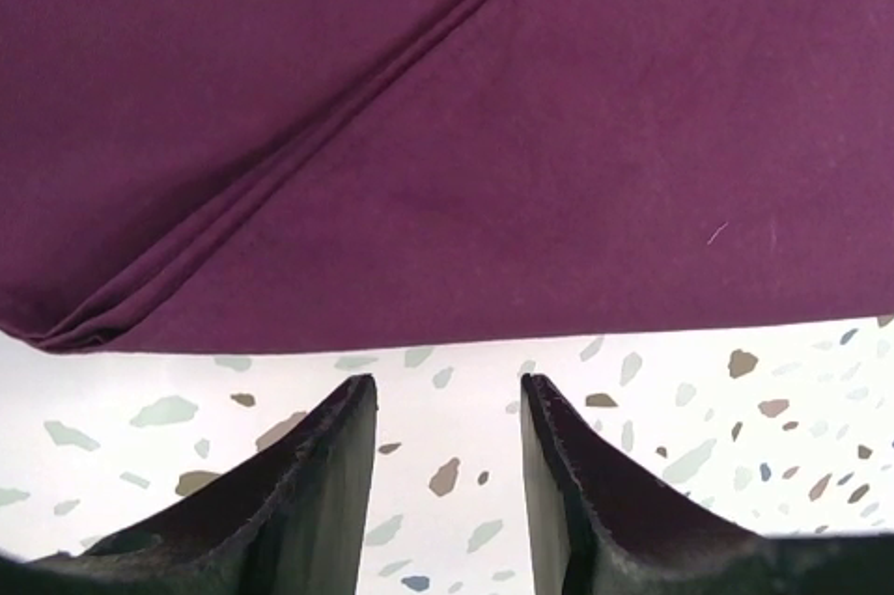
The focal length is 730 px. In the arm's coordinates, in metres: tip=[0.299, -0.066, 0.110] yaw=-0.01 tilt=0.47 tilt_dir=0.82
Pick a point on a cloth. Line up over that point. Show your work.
Cloth: pixel (247, 81)
Spot straight below the gripper: (359, 202)
Gap right in the picture ≈ -0.028 m
Gap up in the picture ≈ 0.041 m
Picture right, in the arm's axes = (cos(yaw), sin(yaw)) = (cos(-0.01), sin(-0.01)) = (1.000, -0.010)
Picture up, in the arm's axes = (-sin(yaw), cos(yaw)) = (0.010, 1.000)
Move = gap right × picture right + gap up × picture up = -0.028 × (1.000, -0.010) + 0.041 × (0.010, 1.000) = (-0.028, 0.041) m
Target = tip + move = (0.299, -0.066) + (-0.028, 0.041) = (0.271, -0.025) m
Distance to move = √((-0.028)² + 0.041²) = 0.050 m
Lined up already (within 0.02 m)? 0.050 ≥ 0.02, so no
